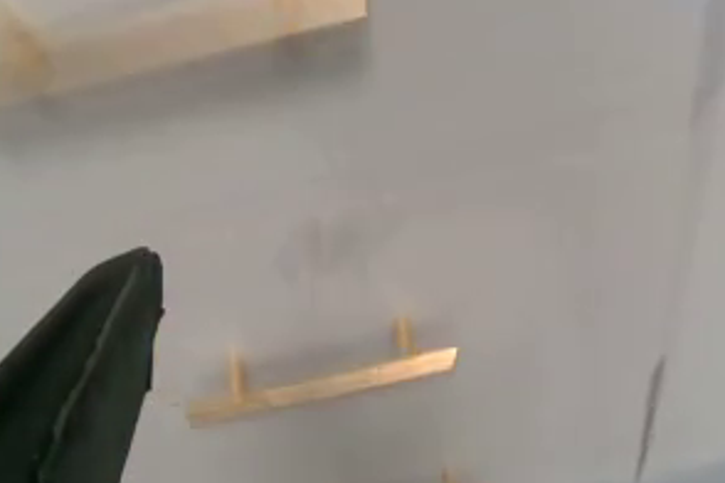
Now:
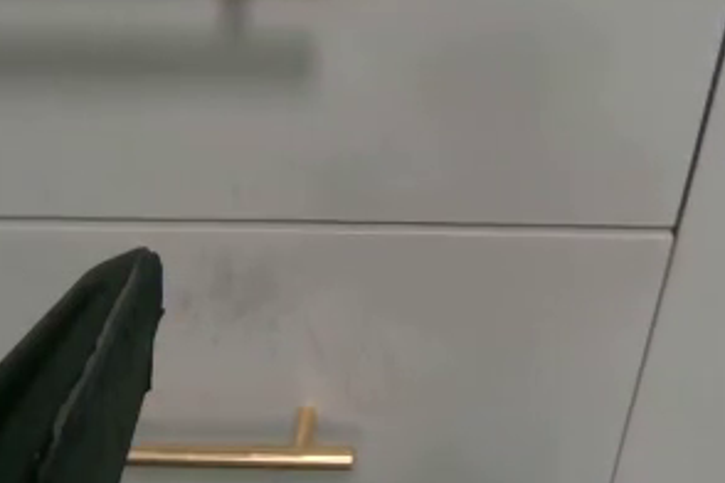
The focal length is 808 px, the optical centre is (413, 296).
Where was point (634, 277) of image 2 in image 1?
[674, 149]
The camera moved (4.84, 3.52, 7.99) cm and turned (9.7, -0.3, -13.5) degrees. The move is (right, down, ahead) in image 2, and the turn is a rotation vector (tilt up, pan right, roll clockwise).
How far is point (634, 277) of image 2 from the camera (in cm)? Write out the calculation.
Same point in image 1: (674, 149)
Lens distortion: small
Without the rotation = (674, 149) rotated by (-9.7, 0.3, 13.5) degrees = (687, 351)
Shift in y = 351 - 277 = 74 px
Pixels from centre = 351 - 296 = 55 px
Depth = (focal length * move down - pixels from centre * move ahead) / shift = (808 * 3.52 - 55 * 7.99) / 74 = (2844.16 - 439.45) / 74 = 2404.71 / 74 = 32.5 cm
